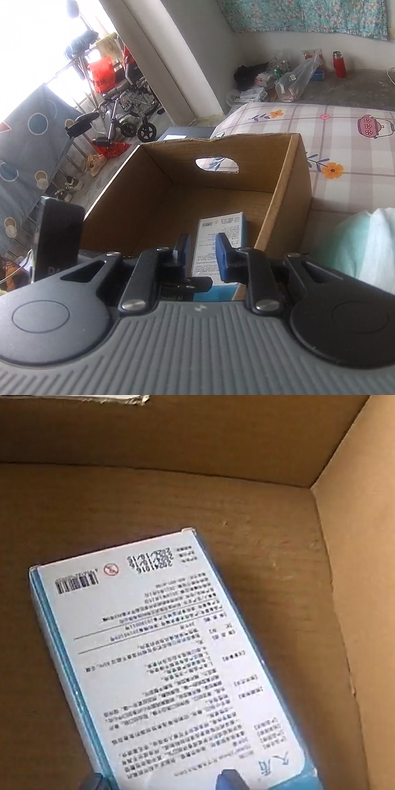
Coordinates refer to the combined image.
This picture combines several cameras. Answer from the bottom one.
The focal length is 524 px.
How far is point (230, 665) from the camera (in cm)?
17.6
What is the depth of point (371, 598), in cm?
20.9
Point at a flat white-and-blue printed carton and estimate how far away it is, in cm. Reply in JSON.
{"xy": [170, 690], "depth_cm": 17.0}
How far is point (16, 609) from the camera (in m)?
0.21
